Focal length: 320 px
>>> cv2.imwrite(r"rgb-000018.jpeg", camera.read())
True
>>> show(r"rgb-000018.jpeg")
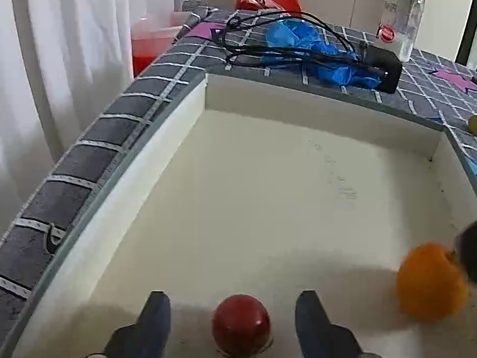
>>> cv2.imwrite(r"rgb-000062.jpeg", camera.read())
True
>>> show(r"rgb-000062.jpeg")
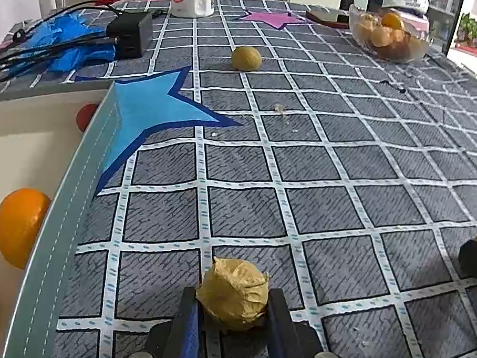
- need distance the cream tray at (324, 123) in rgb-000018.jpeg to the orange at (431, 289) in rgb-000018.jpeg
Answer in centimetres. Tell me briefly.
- They're about 16.6 centimetres apart.
